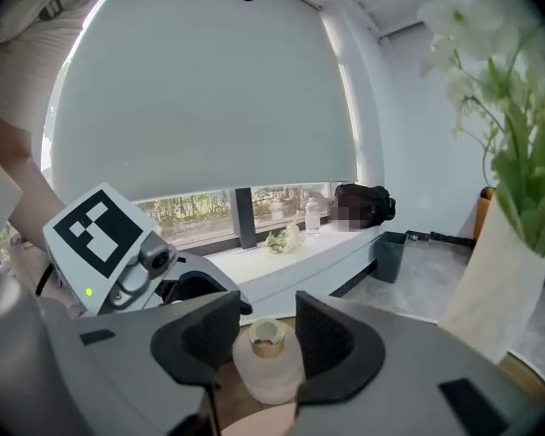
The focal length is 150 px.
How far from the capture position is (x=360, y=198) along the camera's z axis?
78.0 cm

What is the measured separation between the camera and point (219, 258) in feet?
2.085

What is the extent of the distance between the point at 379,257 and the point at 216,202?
3.730 feet

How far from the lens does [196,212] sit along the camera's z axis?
0.732 metres

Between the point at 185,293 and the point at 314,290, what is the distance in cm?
64.0

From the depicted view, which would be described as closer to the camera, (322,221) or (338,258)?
(338,258)

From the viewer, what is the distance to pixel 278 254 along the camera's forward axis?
25.23 inches

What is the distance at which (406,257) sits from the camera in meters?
1.124

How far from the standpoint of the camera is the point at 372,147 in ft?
3.121

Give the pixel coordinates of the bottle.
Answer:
[269, 363]

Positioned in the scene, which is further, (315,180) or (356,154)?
(356,154)

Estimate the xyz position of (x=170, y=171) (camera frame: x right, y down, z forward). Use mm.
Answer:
(-387, -176, 490)

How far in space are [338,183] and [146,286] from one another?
118.1cm

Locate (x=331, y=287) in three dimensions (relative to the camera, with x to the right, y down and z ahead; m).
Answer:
(0.318, 0.370, 0.736)

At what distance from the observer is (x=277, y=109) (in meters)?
0.678

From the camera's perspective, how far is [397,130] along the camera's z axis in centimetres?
111.0

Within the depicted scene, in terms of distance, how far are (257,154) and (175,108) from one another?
40.3 cm

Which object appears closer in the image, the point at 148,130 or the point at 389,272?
the point at 148,130
